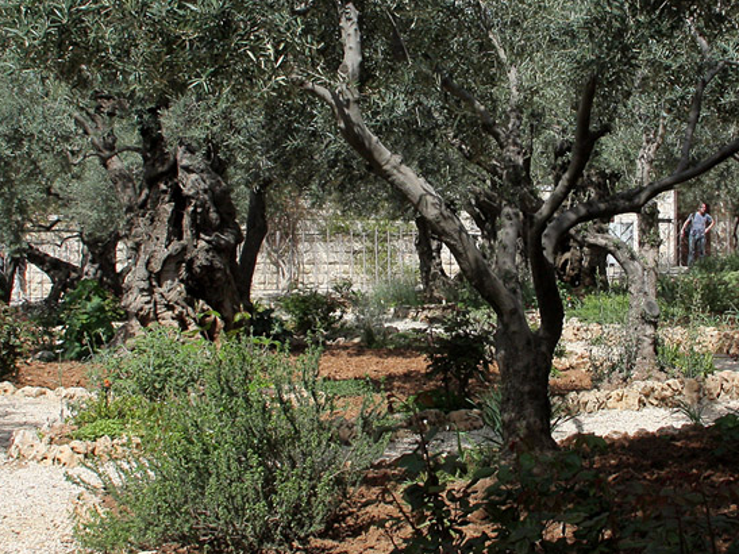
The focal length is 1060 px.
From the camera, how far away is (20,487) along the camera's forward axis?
6.96 metres

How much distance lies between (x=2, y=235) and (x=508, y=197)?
1099cm

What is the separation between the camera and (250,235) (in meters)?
14.1

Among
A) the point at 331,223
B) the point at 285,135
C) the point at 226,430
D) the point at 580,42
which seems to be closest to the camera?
the point at 226,430

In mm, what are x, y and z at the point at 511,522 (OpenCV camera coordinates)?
(444, 759, 3384)

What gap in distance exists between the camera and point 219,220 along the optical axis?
37.7 ft

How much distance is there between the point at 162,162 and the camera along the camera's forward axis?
443 inches

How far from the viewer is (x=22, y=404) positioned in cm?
1023

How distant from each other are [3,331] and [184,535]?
7.24 metres

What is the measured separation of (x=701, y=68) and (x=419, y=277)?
16.4 metres

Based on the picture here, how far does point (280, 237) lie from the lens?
83.0 feet

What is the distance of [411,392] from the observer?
9608mm

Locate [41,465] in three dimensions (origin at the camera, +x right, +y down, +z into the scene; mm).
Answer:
(-2277, 1295, 7620)

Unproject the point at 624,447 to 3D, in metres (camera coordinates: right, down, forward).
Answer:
(1.52, 1.01, 6.38)

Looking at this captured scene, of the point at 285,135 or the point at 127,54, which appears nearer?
the point at 127,54

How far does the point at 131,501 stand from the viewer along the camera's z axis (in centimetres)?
506

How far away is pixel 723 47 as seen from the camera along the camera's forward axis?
718cm

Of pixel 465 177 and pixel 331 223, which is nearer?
pixel 465 177

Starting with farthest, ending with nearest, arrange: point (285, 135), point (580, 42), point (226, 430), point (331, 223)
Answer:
point (331, 223) → point (285, 135) → point (580, 42) → point (226, 430)

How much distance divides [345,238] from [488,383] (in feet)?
52.9

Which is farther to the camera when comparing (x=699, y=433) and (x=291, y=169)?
(x=291, y=169)

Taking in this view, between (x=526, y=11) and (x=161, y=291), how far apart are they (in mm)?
5088

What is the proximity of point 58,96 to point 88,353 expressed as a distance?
2.92 metres
